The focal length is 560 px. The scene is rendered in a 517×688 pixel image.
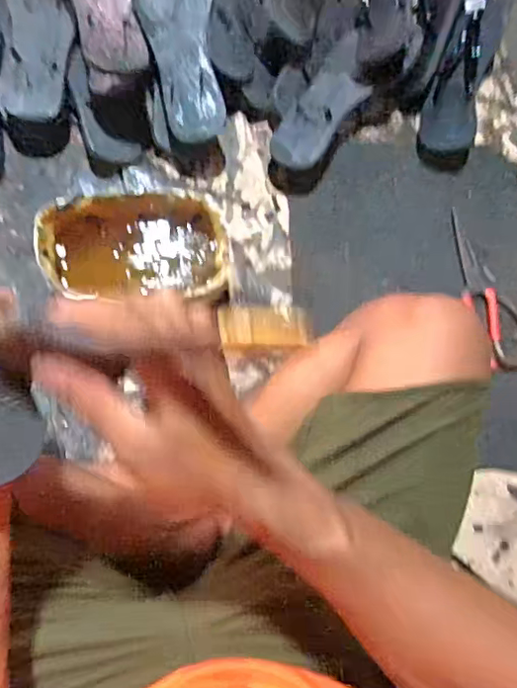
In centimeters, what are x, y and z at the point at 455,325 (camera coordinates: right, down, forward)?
(15.7, -1.4, 45.7)

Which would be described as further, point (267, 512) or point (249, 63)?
point (249, 63)

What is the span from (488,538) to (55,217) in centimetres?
60.5

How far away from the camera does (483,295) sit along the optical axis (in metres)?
0.689

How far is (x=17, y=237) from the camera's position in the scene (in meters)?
0.659

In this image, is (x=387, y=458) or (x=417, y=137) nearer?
(x=387, y=458)

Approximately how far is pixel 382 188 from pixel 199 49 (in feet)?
0.890

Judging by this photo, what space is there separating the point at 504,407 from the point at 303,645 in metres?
0.401

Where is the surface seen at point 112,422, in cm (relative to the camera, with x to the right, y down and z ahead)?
(-7.3, 3.9, 27.2)

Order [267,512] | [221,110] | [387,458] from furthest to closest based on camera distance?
[221,110] > [387,458] > [267,512]

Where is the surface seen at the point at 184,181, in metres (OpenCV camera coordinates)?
(-0.092, -0.198, 0.687)

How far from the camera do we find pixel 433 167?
28.67 inches

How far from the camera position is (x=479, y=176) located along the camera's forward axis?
2.395 ft

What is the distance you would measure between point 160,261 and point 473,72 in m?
0.439

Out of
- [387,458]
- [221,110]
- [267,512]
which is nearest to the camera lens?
[267,512]

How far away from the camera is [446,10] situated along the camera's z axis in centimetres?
70.1

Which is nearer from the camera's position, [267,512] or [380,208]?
[267,512]

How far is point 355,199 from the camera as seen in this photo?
0.717 metres

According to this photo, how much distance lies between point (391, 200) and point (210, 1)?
30.9 cm

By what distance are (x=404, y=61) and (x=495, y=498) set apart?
0.528 metres

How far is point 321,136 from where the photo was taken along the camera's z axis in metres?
0.671

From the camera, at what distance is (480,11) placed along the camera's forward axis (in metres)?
0.726

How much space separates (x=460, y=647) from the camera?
1.023 feet
